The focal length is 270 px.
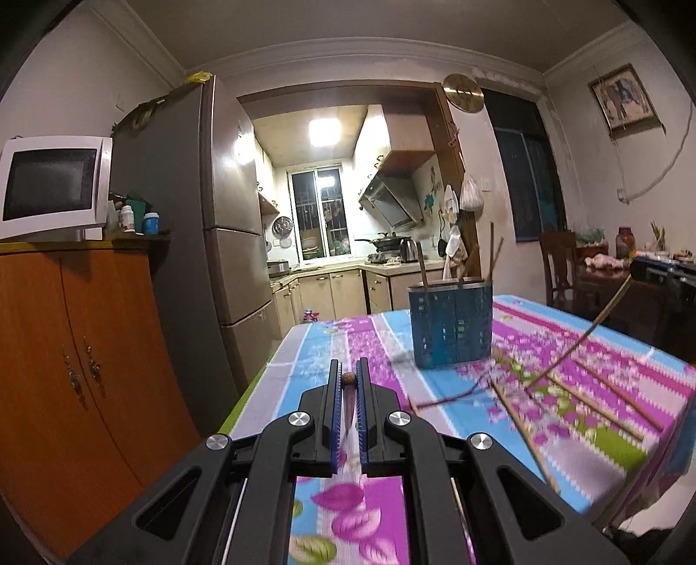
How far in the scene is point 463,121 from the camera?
1485 mm

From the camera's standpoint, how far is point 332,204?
3727mm

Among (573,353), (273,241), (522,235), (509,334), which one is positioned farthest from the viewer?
(273,241)

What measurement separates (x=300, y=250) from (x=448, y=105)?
9.061 feet

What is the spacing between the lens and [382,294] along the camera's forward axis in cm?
217.8

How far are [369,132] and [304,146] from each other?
105.3 centimetres

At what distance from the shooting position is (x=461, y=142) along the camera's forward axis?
150.4 centimetres

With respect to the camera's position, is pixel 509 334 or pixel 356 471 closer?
pixel 356 471

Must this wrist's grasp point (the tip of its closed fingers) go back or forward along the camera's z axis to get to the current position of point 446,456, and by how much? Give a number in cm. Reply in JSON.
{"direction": "back", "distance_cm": 6.5}

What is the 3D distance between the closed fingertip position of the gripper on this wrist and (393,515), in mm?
168

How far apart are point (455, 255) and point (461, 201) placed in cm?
37.5

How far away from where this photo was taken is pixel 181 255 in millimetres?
853

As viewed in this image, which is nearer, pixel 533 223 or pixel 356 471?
pixel 356 471

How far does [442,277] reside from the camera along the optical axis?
1898 millimetres

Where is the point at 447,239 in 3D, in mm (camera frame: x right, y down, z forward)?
(776, -436, 1930)

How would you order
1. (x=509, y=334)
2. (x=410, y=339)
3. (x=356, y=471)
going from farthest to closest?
(x=410, y=339)
(x=509, y=334)
(x=356, y=471)

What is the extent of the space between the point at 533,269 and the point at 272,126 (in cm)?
269.7

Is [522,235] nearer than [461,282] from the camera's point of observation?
No

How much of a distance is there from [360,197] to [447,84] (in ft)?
6.757

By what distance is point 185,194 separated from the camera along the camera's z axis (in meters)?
0.821

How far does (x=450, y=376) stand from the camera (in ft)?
1.326

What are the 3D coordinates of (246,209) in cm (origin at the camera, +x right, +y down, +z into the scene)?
(-47.0, -40.6, 114.8)

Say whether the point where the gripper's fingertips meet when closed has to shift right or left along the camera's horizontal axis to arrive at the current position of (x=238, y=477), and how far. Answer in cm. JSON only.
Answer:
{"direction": "left", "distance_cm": 3.2}

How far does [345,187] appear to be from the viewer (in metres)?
3.662

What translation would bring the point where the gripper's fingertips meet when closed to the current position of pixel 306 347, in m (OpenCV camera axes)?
(-0.100, 0.093, 0.529)

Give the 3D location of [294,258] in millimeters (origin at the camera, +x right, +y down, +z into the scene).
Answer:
(-725, -516, 3661)

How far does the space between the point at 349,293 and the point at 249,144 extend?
2.337 meters
